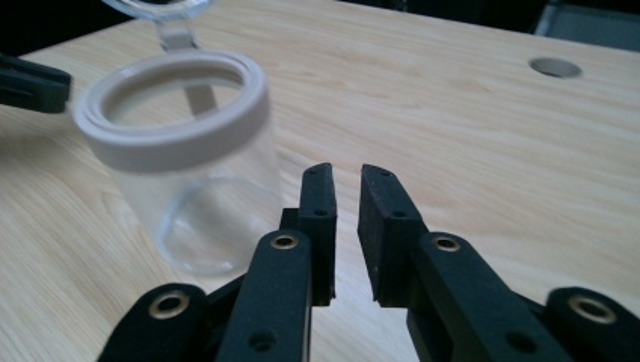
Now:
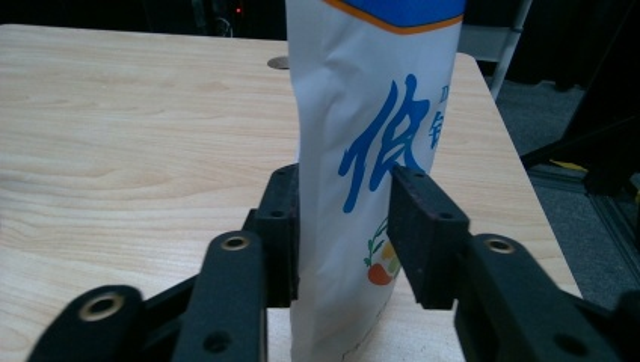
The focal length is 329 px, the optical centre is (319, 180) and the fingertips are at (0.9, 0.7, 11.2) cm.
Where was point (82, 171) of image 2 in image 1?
[348, 164]
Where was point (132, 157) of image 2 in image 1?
[399, 160]
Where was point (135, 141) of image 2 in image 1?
[397, 139]
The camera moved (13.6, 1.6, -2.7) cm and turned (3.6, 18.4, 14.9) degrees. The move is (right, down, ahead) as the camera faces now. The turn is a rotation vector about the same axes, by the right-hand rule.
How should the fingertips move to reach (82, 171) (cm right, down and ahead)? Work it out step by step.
Same point in image 1: (348, 164)
Lens distortion: small
With the camera's turn undone = (348, 164) rotated by (-3.6, -18.4, -14.9) degrees = (240, 191)
Parallax in x = 240 − 82 = 158 px
Pixels from centre = 240 − 319 = -79 px
Depth = (focal length × move right − pixels from centre × move ahead) / parallax = (329 × 13.6 − (-79) × (-2.7)) / 158 = (4474.4 − 213.3) / 158 = 4261.1 / 158 = 27.0 cm
Right of the camera ≈ -19.7 cm
Down from the camera ≈ -0.8 cm
From the fingertips = (right, down, depth) − fingertips = (-19.7, -0.8, 27.0) − (0.9, 0.7, 11.2) = (-20.6, -1.5, 15.8) cm
Between the fingers? no
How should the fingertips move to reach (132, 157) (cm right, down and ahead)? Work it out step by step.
Same point in image 1: (399, 160)
Lens distortion: small
With the camera's turn undone = (399, 160) rotated by (-3.6, -18.4, -14.9) degrees = (288, 175)
Parallax in x = 288 − 132 = 156 px
Pixels from centre = 288 − 319 = -31 px
Depth = (focal length × move right − pixels from centre × move ahead) / parallax = (329 × 13.6 − (-31) × (-2.7)) / 156 = (4474.4 − 83.7) / 156 = 4390.7 / 156 = 28.1 cm
Right of the camera = (x − centre x) × depth / focal length = (132 − 319) × 28.1 / 329 = -16.0 cm
Down from the camera = (y − centre y) × depth / focal length = (157 − 180) × 28.1 / 329 = -2.0 cm
From the fingertips = (right, down, depth) − fingertips = (-16.0, -2.0, 28.1) − (0.9, 0.7, 11.2) = (-16.9, -2.7, 16.9) cm
Between the fingers? no
